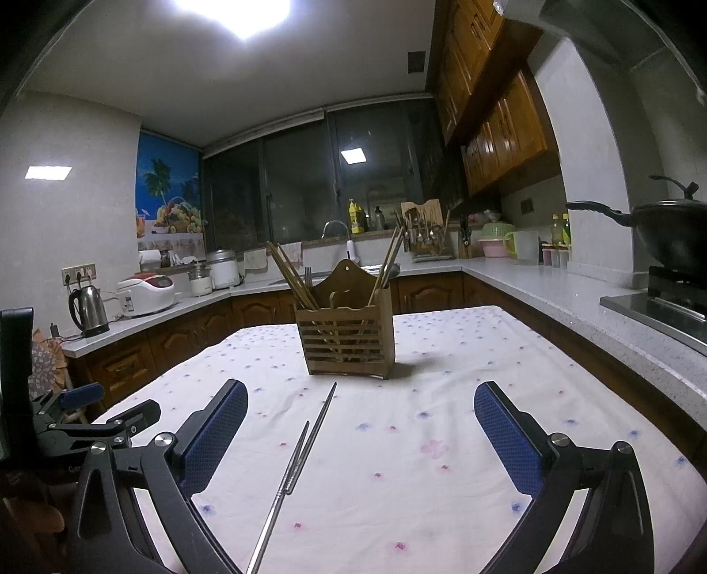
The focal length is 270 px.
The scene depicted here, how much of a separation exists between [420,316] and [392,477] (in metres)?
0.534

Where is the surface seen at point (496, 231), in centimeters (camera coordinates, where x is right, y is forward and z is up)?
(91.2, 159.8, 48.0)

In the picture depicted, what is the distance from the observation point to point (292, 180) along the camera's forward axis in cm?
214.1

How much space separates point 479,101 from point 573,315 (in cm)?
126.3

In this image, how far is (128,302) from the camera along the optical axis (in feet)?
3.362

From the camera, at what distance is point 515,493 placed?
6.02 inches

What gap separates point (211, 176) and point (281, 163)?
781 mm

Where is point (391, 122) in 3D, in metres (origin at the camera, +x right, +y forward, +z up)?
(0.273, 1.907, 1.512)

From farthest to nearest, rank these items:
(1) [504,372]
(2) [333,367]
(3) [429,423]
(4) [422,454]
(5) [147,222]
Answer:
(5) [147,222] → (2) [333,367] → (1) [504,372] → (3) [429,423] → (4) [422,454]

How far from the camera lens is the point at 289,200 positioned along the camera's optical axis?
2175mm

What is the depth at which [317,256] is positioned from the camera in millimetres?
2029

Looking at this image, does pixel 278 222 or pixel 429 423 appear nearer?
pixel 429 423

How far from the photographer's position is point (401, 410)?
31.4 centimetres

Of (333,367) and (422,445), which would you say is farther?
(333,367)

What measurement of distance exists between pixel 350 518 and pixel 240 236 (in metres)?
2.517

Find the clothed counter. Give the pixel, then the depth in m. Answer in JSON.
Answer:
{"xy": [442, 485], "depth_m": 0.186}

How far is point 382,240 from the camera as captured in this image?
192.1 cm

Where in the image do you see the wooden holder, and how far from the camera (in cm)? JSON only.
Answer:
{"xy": [347, 340], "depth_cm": 41.4}

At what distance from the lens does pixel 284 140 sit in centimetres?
207.4
